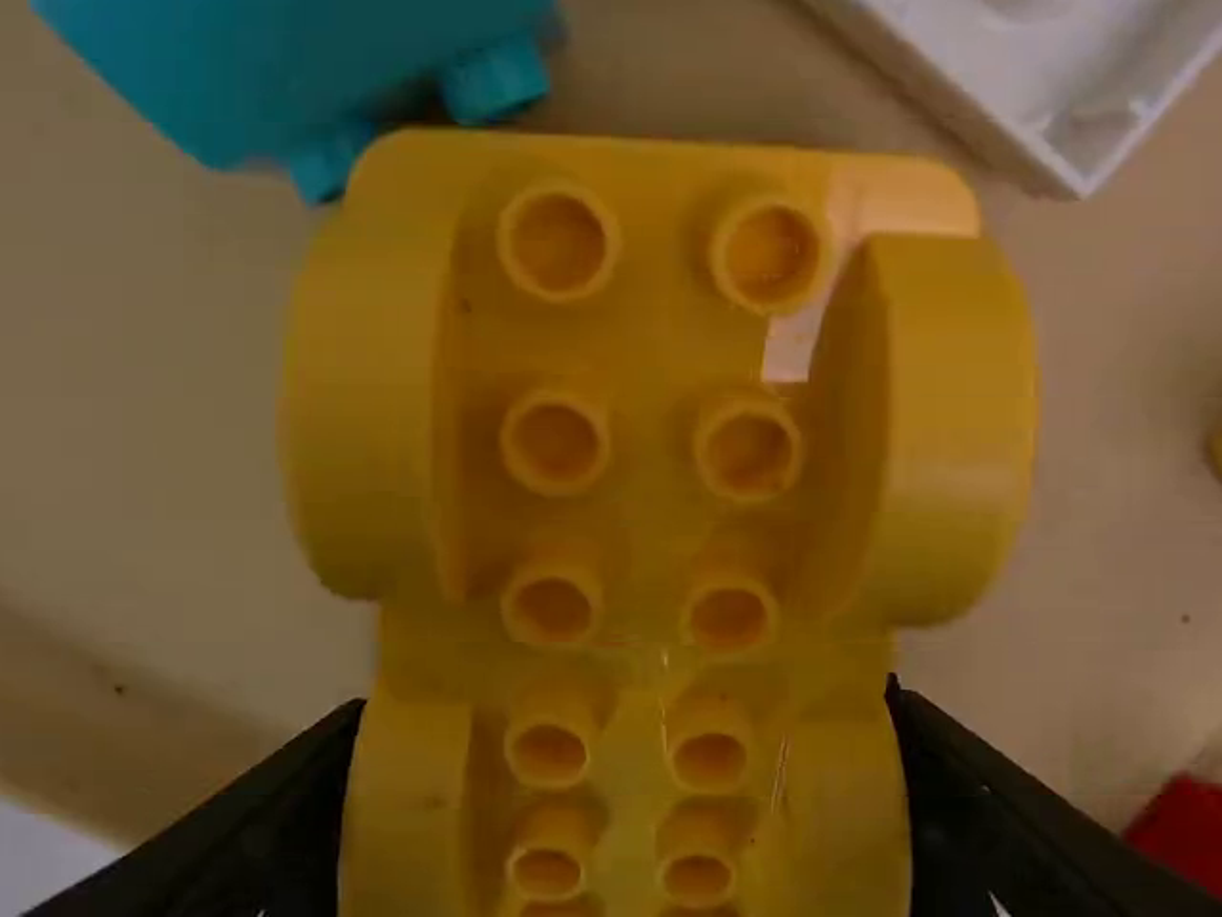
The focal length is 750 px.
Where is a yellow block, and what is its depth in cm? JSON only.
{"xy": [659, 421], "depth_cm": 6.5}
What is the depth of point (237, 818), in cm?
6.4
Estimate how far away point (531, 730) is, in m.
0.076
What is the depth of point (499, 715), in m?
0.076
